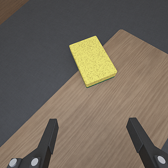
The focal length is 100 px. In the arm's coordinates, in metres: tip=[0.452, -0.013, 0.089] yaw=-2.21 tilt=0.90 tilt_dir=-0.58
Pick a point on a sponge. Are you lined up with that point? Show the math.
Sponge: pixel (92, 61)
Where the gripper would land, going straight down: (91, 121)
Error right in the image ≈ 0.006 m
Error up in the image ≈ 0.128 m
Image right, in the arm's axes = (cos(yaw), sin(yaw)) = (cos(-2.21), sin(-2.21)) = (-0.597, -0.803)
Image up, in the arm's axes = (-sin(yaw), cos(yaw)) = (0.803, -0.597)
Move = error right × image right + error up × image up = 0.006 × (-0.597, -0.803) + 0.128 × (0.803, -0.597) = (0.099, -0.081) m
New position = tip + move = (0.452, -0.013) + (0.099, -0.081) = (0.551, -0.094) m
Distance to move = √(0.099² + (-0.081)²) = 0.128 m
Lined up (within 0.02 m)? 0.128 ≥ 0.02, so no
